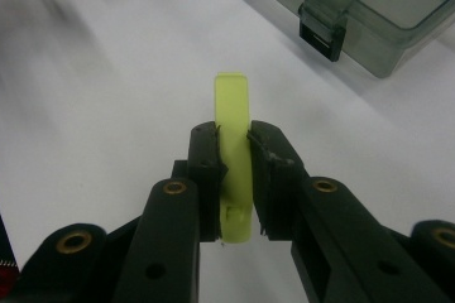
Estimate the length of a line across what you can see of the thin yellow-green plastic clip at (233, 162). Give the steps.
True size ≈ 5.6 cm
Opposite edges: (231, 73), (236, 242)
Size in pixels = √((236 − 231)² + (242 − 73)²) = 169 px
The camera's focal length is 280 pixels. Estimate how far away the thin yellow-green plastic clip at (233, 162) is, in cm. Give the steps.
Distance = focal length × true size / size in pixels = 280 × 5.6 / 169 = 9.3 cm
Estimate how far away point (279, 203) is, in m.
0.075
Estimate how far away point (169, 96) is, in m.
0.181
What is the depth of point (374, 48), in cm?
12.5
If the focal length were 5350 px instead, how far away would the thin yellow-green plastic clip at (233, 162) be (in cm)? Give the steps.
Distance = focal length × true size / size in pixels = 5350 × 5.6 / 169 = 177.3 cm
